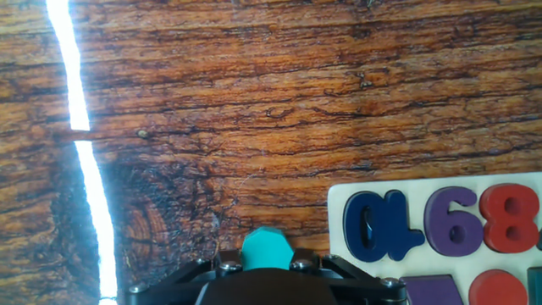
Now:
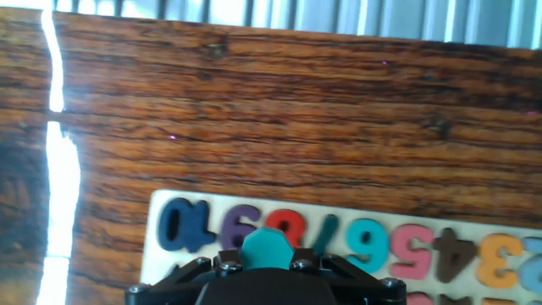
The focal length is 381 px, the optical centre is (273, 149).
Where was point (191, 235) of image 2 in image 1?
[392, 238]
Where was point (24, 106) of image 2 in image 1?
[139, 109]
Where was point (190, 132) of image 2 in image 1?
[355, 107]
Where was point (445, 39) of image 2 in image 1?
out of view
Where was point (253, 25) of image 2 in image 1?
out of view
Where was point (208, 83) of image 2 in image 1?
[367, 41]
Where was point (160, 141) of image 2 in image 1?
[318, 125]
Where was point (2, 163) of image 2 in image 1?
[122, 187]
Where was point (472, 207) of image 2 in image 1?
out of view
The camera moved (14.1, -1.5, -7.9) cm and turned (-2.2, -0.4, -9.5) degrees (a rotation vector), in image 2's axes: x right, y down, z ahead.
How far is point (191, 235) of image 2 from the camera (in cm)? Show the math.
In image 1: (392, 238)
Lens distortion: small
Without the rotation = (392, 238) rotated by (2.2, 0.4, 9.5) degrees = (379, 241)
Parallax in x = 379 − 191 = 188 px
Pixels from centre = 379 − 273 = 106 px
Depth = (focal length × move right − pixels from centre × move ahead) / parallax = (381 × 14.1 − 106 × (-7.9)) / 188 = (5372.1 − (-837.4)) / 188 = 6209.5 / 188 = 33.0 cm
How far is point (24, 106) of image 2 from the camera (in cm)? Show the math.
In image 1: (139, 109)
Lens distortion: small
Without the rotation = (139, 109) rotated by (2.2, 0.4, 9.5) degrees = (151, 73)
Parallax in x = 151 − 24 = 127 px
Pixels from centre = 151 − 273 = -122 px
Depth = (focal length × move right − pixels from centre × move ahead) / parallax = (381 × 14.1 − (-122) × (-7.9)) / 127 = (5372.1 − 963.8) / 127 = 4408.3 / 127 = 34.7 cm
